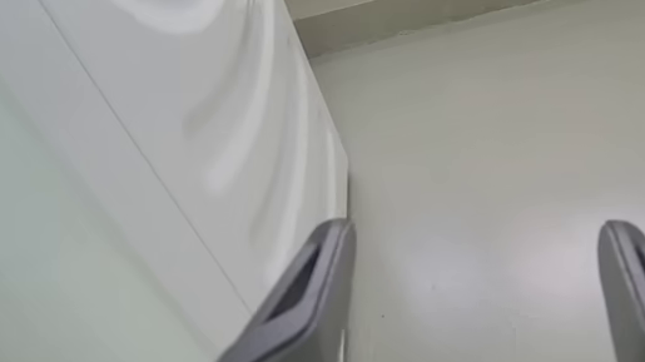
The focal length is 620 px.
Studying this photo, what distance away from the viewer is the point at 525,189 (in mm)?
656

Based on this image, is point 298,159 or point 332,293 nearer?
point 332,293

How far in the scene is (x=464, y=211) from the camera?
66.5 centimetres

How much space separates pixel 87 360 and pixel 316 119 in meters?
0.362

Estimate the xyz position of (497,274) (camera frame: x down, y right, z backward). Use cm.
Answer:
(9.2, 16.9, -59.0)

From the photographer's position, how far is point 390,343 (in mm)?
584

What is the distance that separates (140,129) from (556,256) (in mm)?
413

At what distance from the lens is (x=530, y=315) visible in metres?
0.546

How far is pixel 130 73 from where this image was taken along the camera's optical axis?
329 millimetres

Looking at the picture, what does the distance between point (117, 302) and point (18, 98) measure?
0.115 meters

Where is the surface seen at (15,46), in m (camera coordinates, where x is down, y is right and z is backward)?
(-0.052, -0.114, -0.256)

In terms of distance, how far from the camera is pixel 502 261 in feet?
1.962

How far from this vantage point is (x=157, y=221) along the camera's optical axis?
32.9cm

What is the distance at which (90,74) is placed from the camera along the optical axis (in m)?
0.299

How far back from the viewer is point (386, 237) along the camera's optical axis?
0.681 metres

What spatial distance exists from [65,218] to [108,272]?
0.035m

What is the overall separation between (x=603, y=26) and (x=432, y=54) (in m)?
0.256

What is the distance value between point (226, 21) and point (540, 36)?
55.4 cm

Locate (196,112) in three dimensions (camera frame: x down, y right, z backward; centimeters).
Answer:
(-4.3, -7.5, -39.3)
